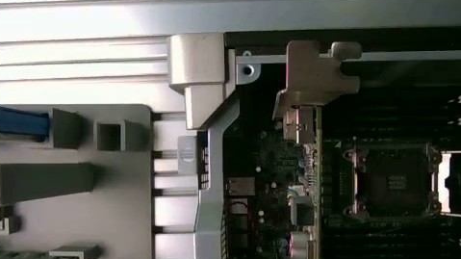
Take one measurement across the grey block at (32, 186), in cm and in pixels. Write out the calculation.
Physical span ≈ 2.8 cm
Edges: (32, 164), (32, 200)
Span in the image = 200 - 164 = 36 px
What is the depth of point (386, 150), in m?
0.370
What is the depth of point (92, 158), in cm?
39.5
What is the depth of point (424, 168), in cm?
36.9
